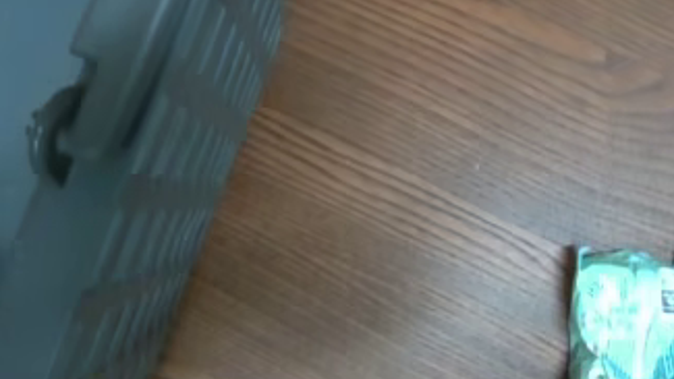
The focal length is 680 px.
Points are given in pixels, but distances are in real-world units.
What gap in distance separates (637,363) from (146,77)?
0.319 metres

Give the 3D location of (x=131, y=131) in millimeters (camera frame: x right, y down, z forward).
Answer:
(-51, -15, 179)

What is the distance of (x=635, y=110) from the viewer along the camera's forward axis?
39.9cm

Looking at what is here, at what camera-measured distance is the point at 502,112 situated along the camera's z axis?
0.405 meters

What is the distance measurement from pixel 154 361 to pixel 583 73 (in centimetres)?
31.0

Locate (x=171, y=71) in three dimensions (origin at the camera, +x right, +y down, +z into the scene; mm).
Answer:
(-49, -35, 210)

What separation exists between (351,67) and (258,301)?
152mm

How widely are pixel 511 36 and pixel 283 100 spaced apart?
14.4 centimetres

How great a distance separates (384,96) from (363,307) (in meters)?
0.128

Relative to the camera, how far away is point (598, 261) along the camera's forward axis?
1.230 feet

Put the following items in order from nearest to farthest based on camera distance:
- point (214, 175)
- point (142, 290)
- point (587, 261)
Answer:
point (142, 290) < point (214, 175) < point (587, 261)

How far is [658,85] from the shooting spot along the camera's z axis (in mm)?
399

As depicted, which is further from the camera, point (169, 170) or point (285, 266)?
point (285, 266)

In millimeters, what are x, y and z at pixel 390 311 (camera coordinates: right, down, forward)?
(33, 74, 403)

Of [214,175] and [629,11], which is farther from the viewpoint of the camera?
[629,11]

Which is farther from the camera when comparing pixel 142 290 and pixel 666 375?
pixel 666 375

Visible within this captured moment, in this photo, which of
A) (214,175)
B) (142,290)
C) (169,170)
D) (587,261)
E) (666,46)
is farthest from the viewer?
(666,46)

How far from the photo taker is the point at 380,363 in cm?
40.2

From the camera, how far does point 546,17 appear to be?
40.7 cm

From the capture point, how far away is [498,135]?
0.405m

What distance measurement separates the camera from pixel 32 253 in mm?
172

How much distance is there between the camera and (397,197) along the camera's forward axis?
407mm

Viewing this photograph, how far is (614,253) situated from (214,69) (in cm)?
25.3
